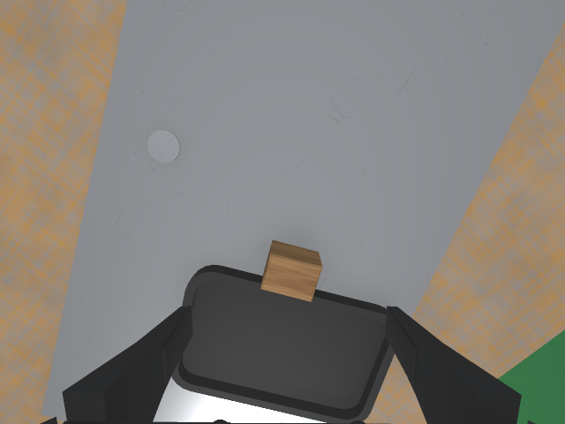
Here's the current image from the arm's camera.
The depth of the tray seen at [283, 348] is 26.7 centimetres.
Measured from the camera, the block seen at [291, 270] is 21.8 centimetres away.
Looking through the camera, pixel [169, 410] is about 28.9 centimetres away.
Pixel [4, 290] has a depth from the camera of 26.4 centimetres.
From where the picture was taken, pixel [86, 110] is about 22.8 centimetres away.
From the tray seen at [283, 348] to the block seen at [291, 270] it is 9.1 centimetres.
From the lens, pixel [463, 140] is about 22.6 centimetres away.
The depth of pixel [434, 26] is 20.9 centimetres.
